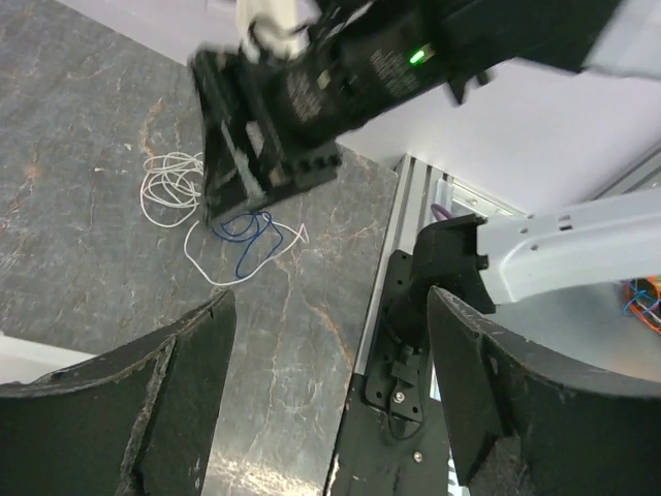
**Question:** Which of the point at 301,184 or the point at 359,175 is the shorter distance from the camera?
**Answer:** The point at 301,184.

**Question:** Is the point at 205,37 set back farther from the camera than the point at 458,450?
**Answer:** Yes.

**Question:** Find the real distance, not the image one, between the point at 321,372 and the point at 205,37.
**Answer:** 49.6 centimetres.

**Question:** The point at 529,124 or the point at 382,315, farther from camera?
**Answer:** The point at 529,124.

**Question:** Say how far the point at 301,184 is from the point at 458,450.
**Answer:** 19.0 centimetres.

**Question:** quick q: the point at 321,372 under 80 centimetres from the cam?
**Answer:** Yes.

